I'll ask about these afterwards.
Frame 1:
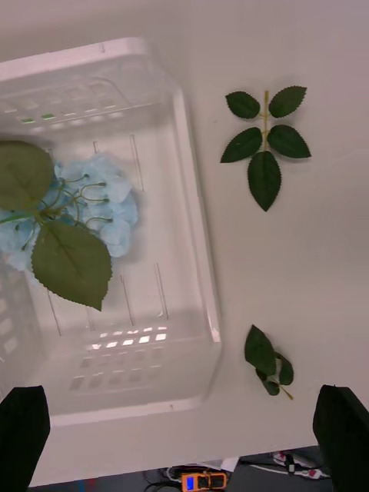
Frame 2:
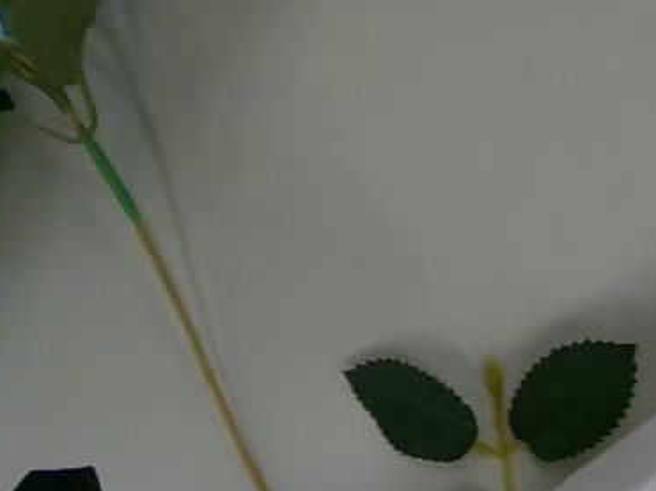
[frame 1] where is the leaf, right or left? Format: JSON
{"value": "left"}
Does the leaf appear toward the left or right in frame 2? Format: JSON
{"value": "right"}
